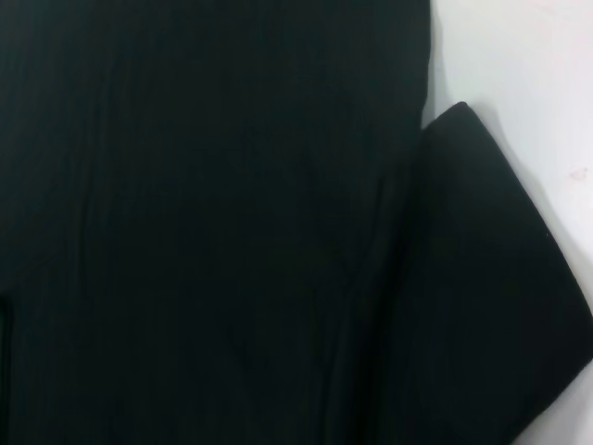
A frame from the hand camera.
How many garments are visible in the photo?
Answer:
One garment
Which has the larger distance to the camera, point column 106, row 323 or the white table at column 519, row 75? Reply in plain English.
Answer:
Point column 106, row 323 lies farther out.
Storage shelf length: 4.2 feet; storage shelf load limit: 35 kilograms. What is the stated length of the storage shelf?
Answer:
4.2 feet
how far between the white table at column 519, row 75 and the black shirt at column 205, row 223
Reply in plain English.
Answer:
About 17.5 centimeters apart.
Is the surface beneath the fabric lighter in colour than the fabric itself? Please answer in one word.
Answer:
Yes
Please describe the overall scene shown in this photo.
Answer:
A dark piece of fabric, which appears to be a garment, lies spread out on a white surface. It fills most of the view, and a section resembling a sleeve extends toward the right side. The white surface is visible mainly along the right edge.
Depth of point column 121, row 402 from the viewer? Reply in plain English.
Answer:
30.2 centimeters or so.
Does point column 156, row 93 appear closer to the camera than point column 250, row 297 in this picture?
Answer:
no
